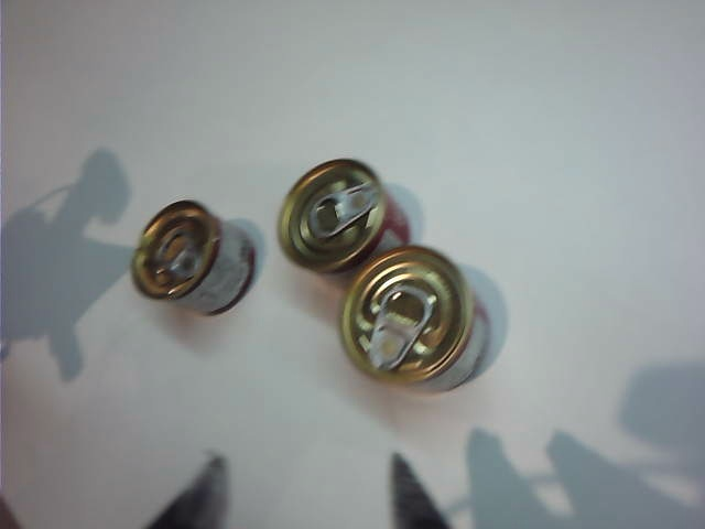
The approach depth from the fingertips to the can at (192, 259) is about 15 cm.
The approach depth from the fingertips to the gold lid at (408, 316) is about 9 cm.
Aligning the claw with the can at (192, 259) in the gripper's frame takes 8 cm left and 5 cm down.
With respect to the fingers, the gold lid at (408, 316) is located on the right.
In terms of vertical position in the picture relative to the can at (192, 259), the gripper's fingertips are further down.
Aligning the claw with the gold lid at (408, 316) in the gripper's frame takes 3 cm right and 4 cm down.
